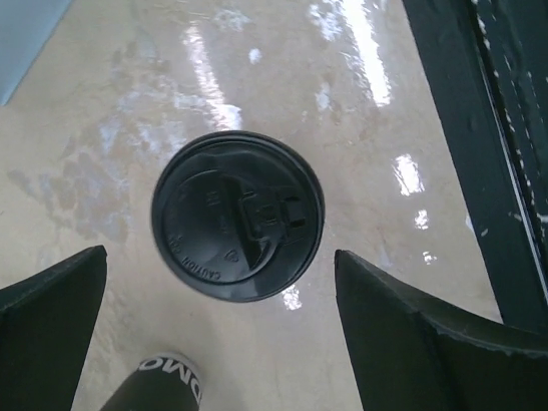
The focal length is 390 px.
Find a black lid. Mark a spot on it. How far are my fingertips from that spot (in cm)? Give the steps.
Where the fingertips would meet: pixel (219, 260), depth ≈ 14.8 cm
Black lid: pixel (237, 202), depth ≈ 18.9 cm
Forward = object depth - fingertip depth = 18.9 - 14.8 = 4.1 cm
Right of the fingertips ≈ 0.7 cm
Down from the fingertips ≈ -2.1 cm
Total distance = √(forward² + right² + down²) = √(4.1² + 0.7² + (-2.1)²) = 4.7 cm
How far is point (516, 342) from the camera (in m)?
0.068
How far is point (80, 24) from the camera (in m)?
0.301
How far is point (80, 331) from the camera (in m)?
0.123
